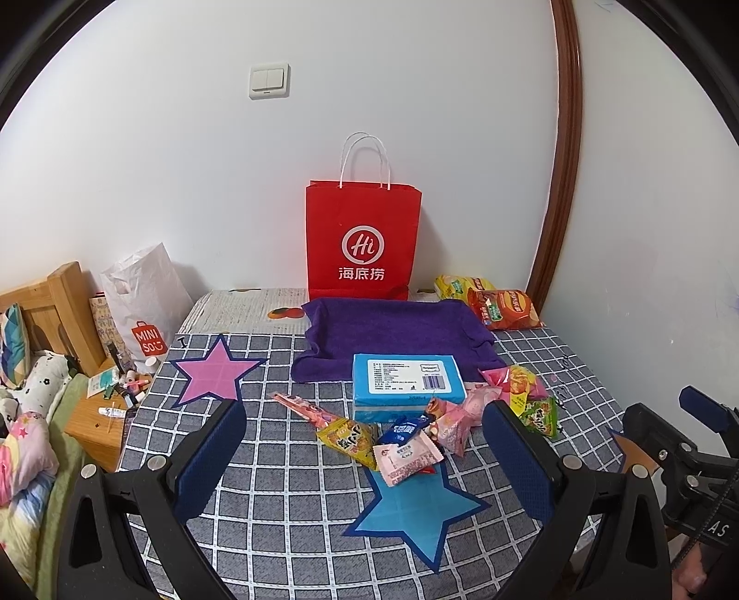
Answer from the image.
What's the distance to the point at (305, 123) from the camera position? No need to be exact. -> 50 cm
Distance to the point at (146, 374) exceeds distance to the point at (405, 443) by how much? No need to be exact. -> 29 cm
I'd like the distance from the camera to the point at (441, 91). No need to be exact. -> 49 cm
